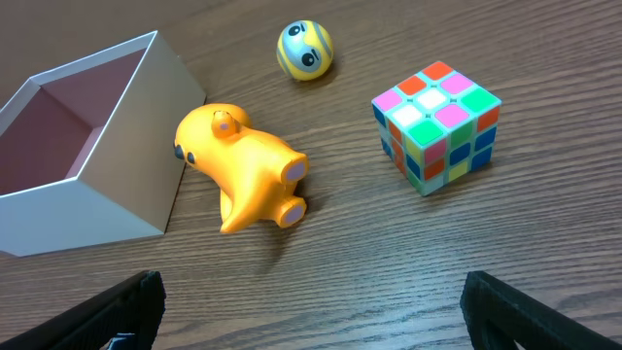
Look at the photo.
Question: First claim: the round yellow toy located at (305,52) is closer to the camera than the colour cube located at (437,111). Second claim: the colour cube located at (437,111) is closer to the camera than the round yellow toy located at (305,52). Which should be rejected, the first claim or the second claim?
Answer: The first claim

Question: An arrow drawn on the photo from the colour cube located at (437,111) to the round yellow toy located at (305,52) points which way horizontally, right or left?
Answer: Left

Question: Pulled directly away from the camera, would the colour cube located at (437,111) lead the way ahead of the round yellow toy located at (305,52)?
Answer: No

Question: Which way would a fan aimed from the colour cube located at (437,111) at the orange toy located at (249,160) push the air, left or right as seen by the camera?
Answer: Left

